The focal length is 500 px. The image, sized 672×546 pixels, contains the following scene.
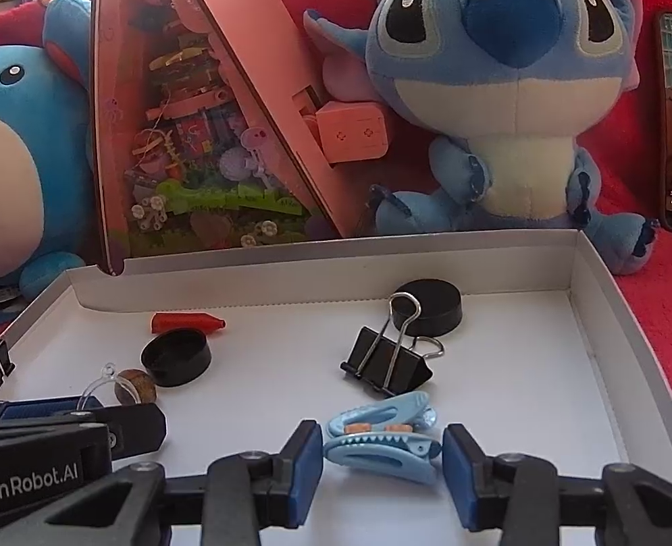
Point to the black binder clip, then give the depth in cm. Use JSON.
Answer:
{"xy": [387, 365], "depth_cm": 19.6}

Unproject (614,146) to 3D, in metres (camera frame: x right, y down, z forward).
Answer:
(0.185, -0.089, 0.296)

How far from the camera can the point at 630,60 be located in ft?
0.73

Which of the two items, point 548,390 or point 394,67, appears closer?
point 548,390

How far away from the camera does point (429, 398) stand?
190 millimetres

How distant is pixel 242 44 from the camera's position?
9.86 inches

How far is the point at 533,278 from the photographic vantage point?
0.763ft

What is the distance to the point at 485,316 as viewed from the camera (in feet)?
0.74

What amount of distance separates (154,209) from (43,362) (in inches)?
4.68

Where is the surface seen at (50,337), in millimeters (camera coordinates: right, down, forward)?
(-172, 35, 265)

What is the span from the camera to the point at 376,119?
0.28 meters

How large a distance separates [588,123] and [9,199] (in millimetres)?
354

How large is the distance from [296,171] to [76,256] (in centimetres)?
18.5

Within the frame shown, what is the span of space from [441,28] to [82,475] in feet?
0.74

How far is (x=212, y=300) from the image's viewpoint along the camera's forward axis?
27.0cm

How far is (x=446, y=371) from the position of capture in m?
0.20

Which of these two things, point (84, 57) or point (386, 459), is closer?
point (386, 459)

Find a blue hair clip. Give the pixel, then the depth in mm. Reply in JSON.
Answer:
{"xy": [384, 453], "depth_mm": 155}

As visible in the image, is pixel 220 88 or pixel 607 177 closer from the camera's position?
pixel 220 88
